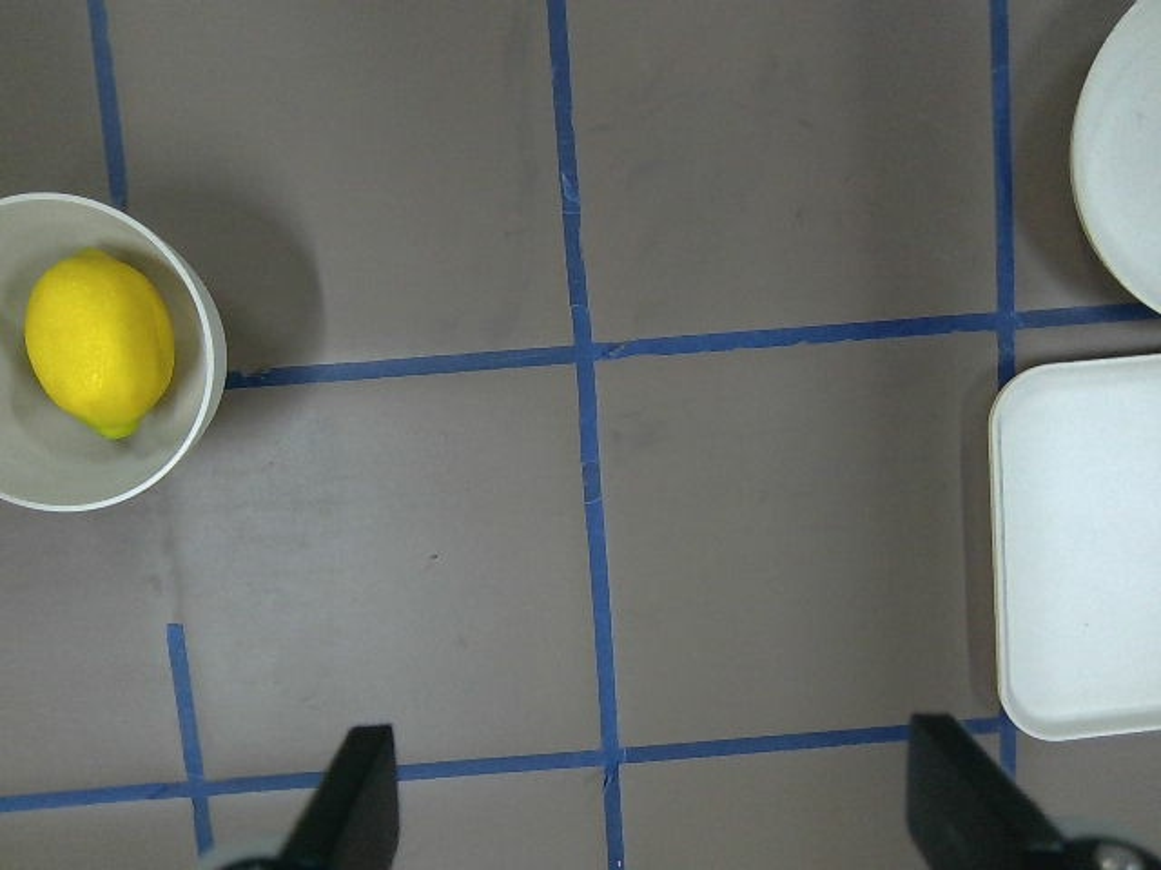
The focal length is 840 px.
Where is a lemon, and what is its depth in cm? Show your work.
Location: (98, 330)
Endpoints: (56, 403), (142, 274)
Size in the image = √((142 - 56)² + (403 - 274)²) = 155 px
Actual size ≈ 7.7 cm
Distance = focal length · actual size / size in the image = 840 · 7.7 / 155 = 41.7 cm
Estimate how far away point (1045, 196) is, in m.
0.464
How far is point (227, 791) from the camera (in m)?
0.500
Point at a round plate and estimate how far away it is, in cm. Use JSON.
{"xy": [1118, 113], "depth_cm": 45.4}
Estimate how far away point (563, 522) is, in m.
0.483
